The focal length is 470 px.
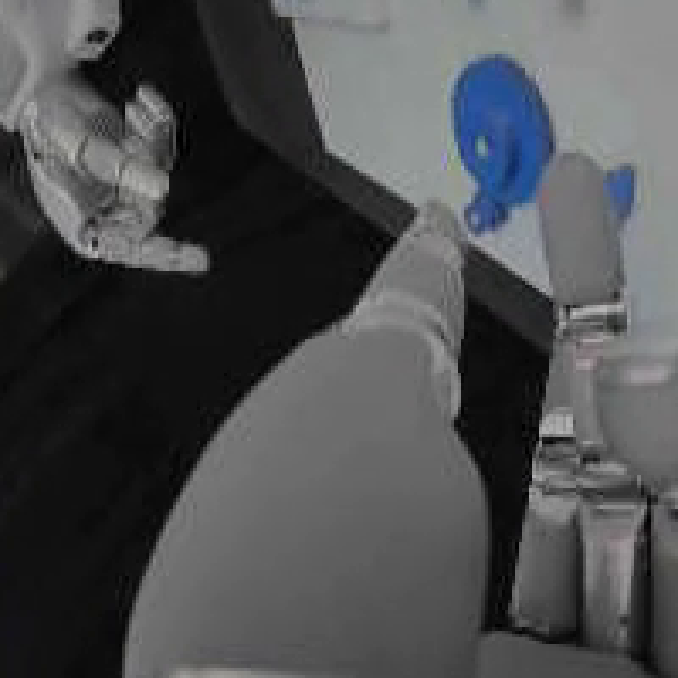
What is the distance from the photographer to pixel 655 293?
16.8 centimetres

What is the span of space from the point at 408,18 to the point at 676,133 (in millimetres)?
143

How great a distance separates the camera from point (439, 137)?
9.72 inches

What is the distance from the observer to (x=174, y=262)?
337mm

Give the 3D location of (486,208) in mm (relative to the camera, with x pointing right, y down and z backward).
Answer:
(71, -53, -221)

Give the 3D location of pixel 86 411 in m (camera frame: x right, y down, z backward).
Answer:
(-0.593, 0.121, -1.030)

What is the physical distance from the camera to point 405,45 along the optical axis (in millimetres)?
231

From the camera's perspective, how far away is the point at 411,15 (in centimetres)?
21.6

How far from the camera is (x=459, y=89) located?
20.4 centimetres

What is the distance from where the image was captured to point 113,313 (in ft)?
3.963

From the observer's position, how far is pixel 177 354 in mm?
996

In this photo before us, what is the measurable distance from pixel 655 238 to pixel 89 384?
1184mm

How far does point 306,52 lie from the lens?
307 millimetres

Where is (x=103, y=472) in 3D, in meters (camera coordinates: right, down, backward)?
(-0.488, 0.201, -0.899)
